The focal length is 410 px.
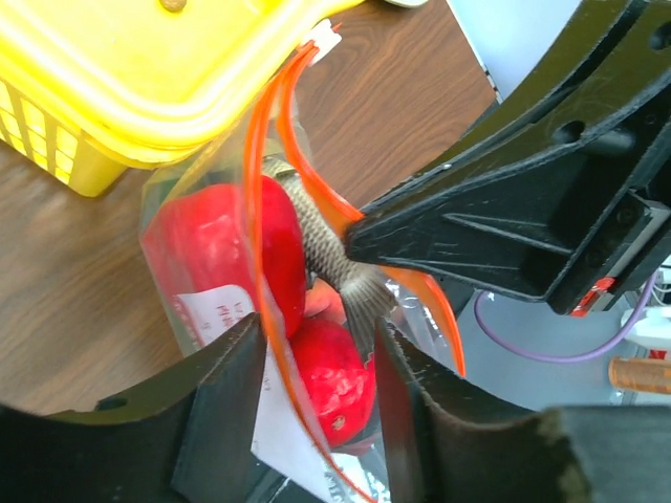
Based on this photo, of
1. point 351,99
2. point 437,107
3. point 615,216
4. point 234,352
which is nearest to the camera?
point 234,352

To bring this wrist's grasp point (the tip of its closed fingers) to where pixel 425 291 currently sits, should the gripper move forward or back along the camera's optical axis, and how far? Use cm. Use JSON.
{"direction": "forward", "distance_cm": 2.5}

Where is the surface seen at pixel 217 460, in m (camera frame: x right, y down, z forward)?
(-0.027, 0.045, 0.089)

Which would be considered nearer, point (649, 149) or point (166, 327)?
point (649, 149)

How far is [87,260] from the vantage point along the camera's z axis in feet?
0.986

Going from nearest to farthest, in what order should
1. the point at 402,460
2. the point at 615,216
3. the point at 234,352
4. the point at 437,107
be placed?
the point at 402,460 < the point at 234,352 < the point at 615,216 < the point at 437,107

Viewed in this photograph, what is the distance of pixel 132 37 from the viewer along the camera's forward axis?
333 mm

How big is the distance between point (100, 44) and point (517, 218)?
344mm

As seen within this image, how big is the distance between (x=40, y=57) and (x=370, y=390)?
195 mm

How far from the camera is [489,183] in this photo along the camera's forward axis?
13.4 centimetres

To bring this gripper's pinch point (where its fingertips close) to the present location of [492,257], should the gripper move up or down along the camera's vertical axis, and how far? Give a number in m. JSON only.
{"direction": "up", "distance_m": 0.023}

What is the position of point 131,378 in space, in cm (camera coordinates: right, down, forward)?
(-16.0, 9.4, 30.8)

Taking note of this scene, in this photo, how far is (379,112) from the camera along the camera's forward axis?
1.608ft

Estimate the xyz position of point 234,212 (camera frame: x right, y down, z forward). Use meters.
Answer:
(-0.047, -0.019, 0.179)

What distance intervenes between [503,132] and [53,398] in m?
0.324

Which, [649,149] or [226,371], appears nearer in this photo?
[226,371]

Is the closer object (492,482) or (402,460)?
(492,482)

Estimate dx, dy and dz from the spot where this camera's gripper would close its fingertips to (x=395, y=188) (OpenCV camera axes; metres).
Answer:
(0.028, -0.049, 0.002)

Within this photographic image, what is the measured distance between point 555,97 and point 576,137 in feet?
0.064

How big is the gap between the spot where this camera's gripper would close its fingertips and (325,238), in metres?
0.069

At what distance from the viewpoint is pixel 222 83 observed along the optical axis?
0.121 m

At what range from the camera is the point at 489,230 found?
0.142 meters

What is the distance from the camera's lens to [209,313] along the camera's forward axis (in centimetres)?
19.1

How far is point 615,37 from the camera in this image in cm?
12.6

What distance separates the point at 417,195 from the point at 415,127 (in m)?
0.419

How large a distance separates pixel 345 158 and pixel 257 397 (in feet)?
1.164

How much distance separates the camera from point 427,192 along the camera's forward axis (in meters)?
0.137
